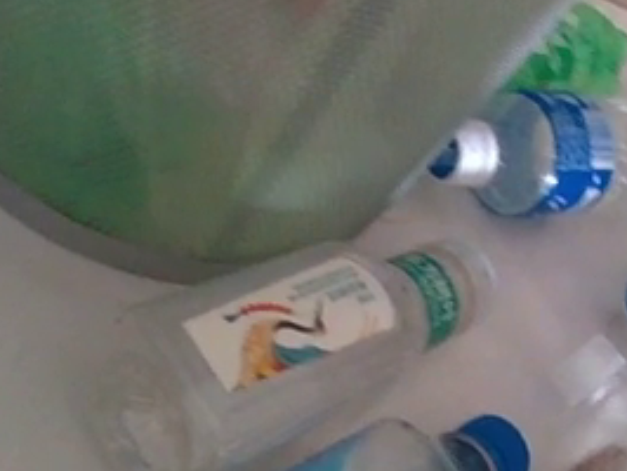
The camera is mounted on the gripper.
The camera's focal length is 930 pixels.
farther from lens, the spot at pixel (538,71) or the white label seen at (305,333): the spot at pixel (538,71)
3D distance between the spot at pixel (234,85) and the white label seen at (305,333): 8.0 cm
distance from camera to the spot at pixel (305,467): 28.8 cm
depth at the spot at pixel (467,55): 28.7 cm
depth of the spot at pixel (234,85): 28.0 cm
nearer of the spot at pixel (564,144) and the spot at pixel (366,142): the spot at pixel (366,142)
